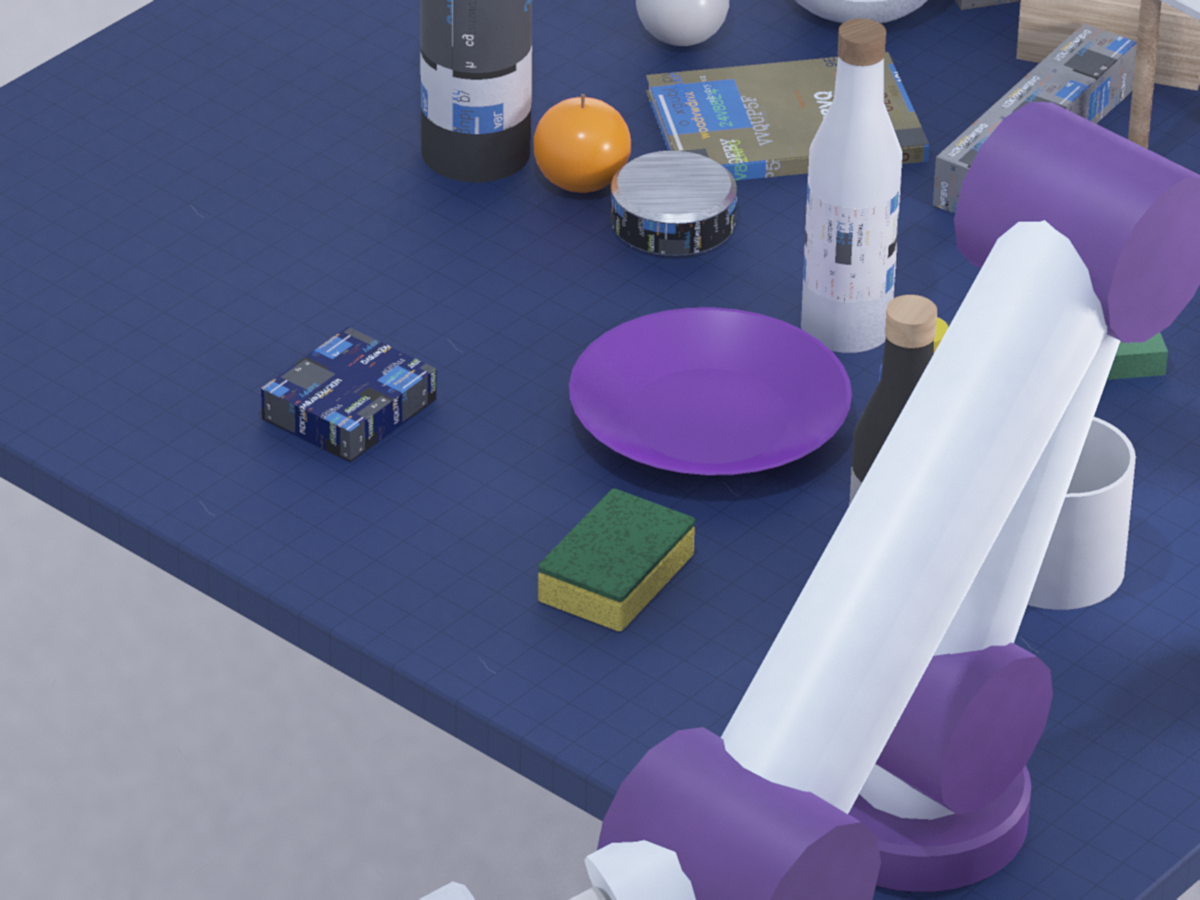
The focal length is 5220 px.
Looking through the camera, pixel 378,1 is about 3.8 m away.
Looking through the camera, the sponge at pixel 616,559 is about 3.2 m away.
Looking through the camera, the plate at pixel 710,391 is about 3.4 m away.
